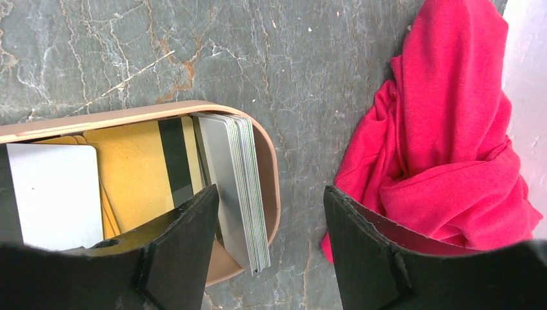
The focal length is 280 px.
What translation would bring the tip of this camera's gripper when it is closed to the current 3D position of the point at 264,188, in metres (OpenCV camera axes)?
(-0.003, 0.003, 0.017)

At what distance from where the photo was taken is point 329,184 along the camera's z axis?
23.6cm

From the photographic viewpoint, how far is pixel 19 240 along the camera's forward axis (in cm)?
13.9

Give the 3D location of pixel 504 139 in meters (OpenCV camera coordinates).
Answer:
(0.164, -0.011, 0.195)

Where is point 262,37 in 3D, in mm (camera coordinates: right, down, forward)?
(-6, -76, 179)

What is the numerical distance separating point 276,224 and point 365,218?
0.08 m

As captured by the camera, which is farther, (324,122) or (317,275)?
(317,275)

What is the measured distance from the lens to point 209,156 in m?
0.15

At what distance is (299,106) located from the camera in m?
0.20

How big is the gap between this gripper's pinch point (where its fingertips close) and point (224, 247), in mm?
60

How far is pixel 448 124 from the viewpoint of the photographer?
0.19 metres

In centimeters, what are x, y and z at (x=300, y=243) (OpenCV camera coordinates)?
(2.4, 7.5, 23.9)

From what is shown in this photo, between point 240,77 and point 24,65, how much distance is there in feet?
0.36

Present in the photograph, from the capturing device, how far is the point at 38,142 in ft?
0.42

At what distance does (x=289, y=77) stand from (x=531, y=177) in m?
0.27

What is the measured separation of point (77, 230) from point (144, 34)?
11.0cm

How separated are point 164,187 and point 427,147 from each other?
18.5cm

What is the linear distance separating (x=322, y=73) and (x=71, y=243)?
0.616 feet

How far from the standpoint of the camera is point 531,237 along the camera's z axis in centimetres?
19.9

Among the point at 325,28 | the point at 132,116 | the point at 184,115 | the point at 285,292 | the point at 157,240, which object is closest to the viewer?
the point at 157,240

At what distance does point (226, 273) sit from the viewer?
0.535 ft

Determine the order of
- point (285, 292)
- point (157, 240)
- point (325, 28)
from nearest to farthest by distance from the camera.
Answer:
1. point (157, 240)
2. point (325, 28)
3. point (285, 292)

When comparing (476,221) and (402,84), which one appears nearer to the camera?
(476,221)

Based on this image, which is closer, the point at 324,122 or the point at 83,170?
the point at 83,170

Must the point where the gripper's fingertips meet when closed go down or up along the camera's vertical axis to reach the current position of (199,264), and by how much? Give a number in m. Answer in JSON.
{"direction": "down", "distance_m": 0.027}

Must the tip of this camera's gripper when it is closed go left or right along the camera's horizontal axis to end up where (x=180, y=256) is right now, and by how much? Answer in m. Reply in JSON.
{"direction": "left", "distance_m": 0.028}

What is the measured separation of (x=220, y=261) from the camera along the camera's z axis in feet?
0.56
